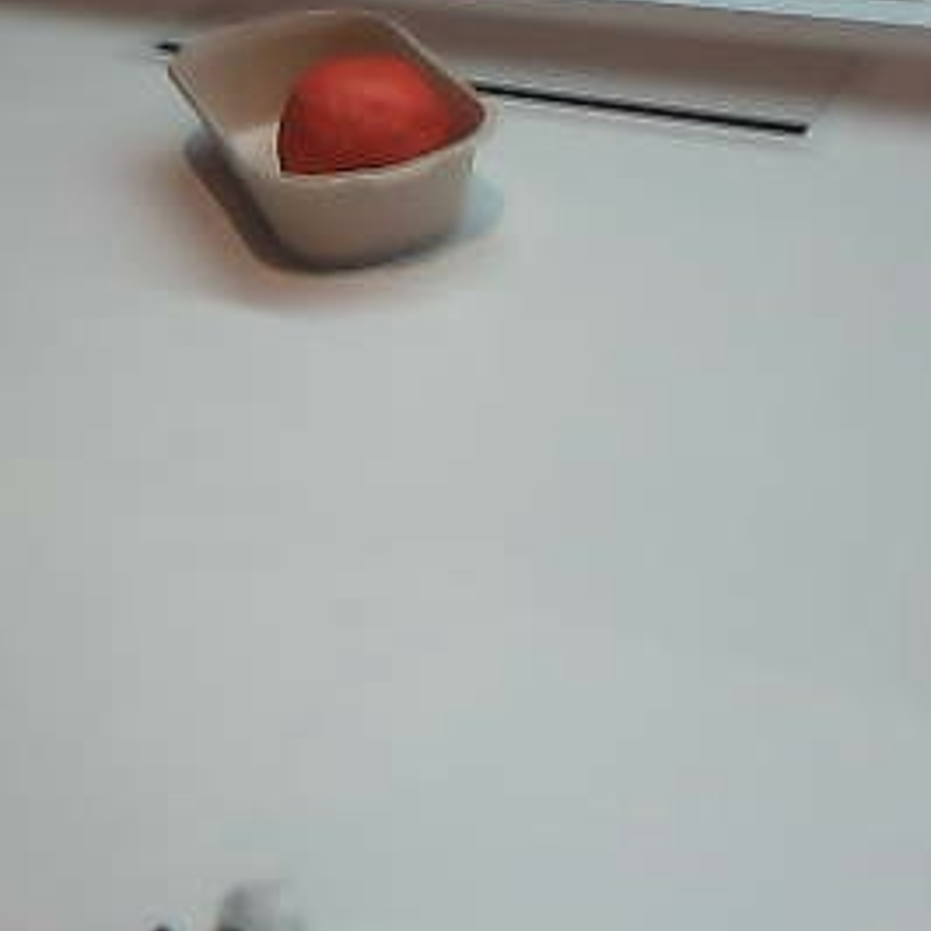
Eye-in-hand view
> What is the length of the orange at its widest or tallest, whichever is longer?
83mm
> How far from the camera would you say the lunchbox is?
636mm
